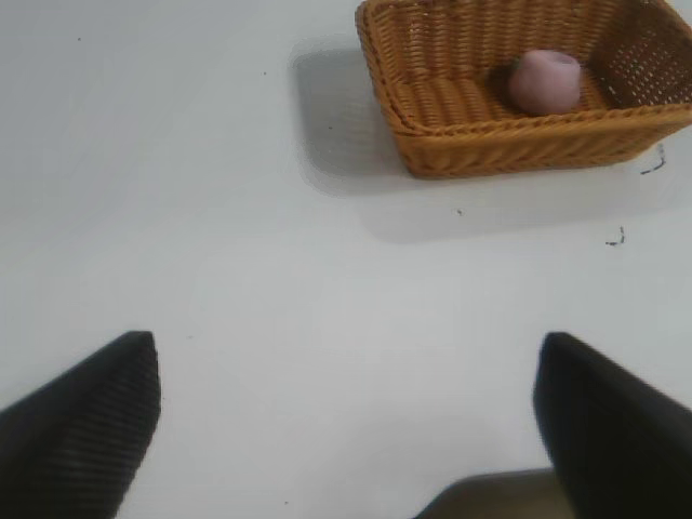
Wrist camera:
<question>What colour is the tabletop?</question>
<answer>White</answer>
<question>From where this photo was taken, how far away is the table at (x=217, y=216), in centimeters? No need to be exact.</question>
<answer>41 centimeters.</answer>
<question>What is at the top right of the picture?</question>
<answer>A woven basket</answer>
<question>Nearer to camera: point (x=442, y=321), or point (x=441, y=205)?</question>
<answer>Point (x=442, y=321).</answer>
<question>What's the straight distance from the table at (x=217, y=216) over to point (x=441, y=205), in centimeters? No need to be exact.</question>
<answer>17 centimeters.</answer>
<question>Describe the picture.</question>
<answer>A brown woven basket holding a small pinkish object sits on a white surface, with two dark gripper fingers visible at the bottom.</answer>
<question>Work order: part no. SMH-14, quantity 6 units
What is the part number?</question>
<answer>SMH-14</answer>
<question>Please tell me the depth of point (x=107, y=152) as seen from the camera. [centimeters] No need to be exact.</question>
<answer>45 centimeters.</answer>
